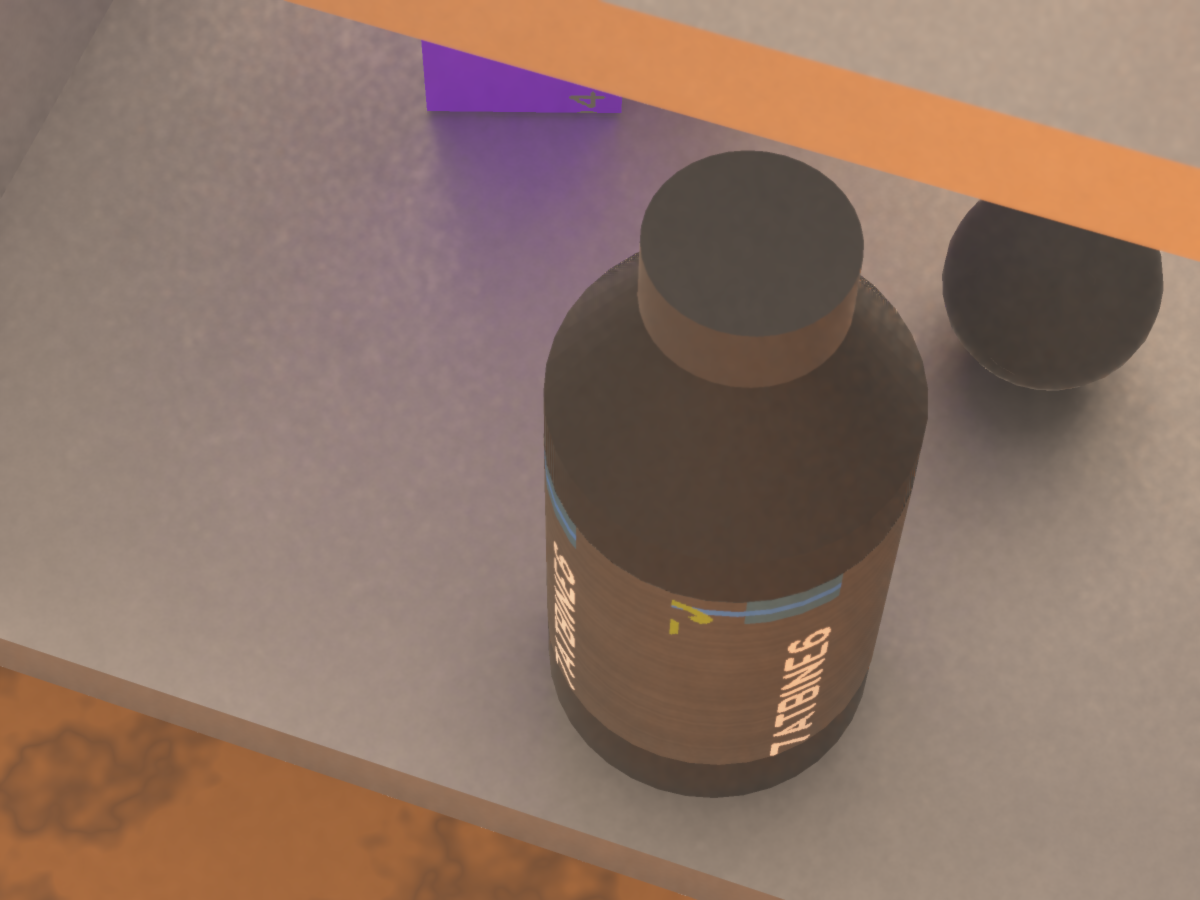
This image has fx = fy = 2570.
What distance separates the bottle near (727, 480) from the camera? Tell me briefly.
The depth is 0.36 m.

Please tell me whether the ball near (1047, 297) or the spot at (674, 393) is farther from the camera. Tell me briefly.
That would be the ball near (1047, 297).

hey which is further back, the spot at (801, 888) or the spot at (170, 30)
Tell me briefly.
The spot at (170, 30).

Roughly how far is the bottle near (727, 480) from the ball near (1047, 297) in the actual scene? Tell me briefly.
My estimate is 0.12 m.

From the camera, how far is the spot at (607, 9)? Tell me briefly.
Around 0.25 m.

